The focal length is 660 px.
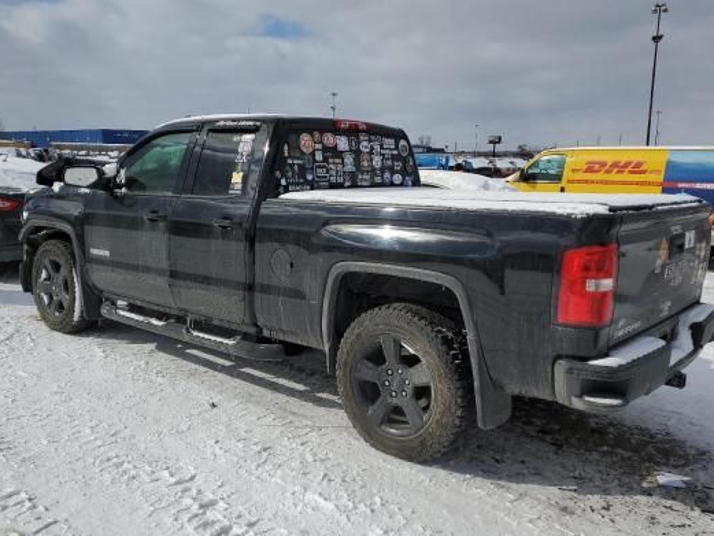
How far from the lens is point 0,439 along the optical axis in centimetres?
360

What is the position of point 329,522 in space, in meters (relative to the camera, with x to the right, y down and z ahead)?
(-0.12, 1.14, 2.91)

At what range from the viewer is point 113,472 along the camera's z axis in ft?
10.8

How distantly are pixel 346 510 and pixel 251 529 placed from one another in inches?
17.9

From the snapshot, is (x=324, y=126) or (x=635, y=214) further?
(x=324, y=126)

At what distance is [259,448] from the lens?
3.63 metres

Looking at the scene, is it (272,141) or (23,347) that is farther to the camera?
(23,347)

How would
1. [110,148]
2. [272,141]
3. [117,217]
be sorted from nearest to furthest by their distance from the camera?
[272,141], [117,217], [110,148]

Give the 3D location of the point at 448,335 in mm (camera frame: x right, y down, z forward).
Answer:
(462, 339, 3307)

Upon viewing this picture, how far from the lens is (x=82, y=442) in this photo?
11.9 ft

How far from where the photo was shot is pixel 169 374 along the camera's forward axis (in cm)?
482

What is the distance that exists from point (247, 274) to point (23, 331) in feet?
9.84

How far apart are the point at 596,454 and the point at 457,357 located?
1162 millimetres

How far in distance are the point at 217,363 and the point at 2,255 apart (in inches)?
169

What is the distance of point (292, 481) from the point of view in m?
3.27

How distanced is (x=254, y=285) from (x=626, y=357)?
218 centimetres

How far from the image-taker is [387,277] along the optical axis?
3658 mm

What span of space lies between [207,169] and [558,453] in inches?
113

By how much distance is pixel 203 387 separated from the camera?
180 inches

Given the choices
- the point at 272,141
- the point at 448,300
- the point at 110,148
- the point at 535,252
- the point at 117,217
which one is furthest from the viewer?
the point at 110,148

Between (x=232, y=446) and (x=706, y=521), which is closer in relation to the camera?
(x=706, y=521)

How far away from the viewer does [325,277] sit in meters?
3.67

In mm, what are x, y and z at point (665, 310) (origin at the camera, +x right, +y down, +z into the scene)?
(1628, 225, 3492)
